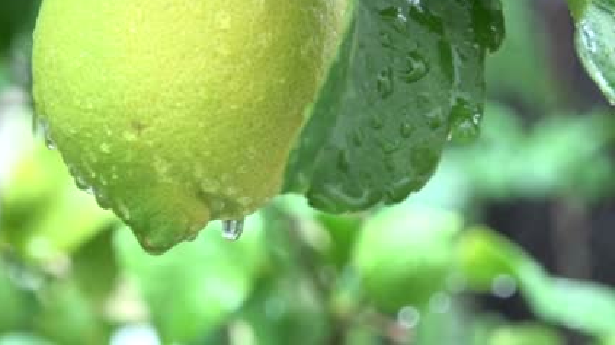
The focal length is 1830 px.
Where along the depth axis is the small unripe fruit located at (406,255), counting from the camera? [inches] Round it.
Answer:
32 inches
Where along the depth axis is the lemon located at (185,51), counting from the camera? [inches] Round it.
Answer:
16 inches
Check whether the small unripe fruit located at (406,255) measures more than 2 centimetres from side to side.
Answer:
yes
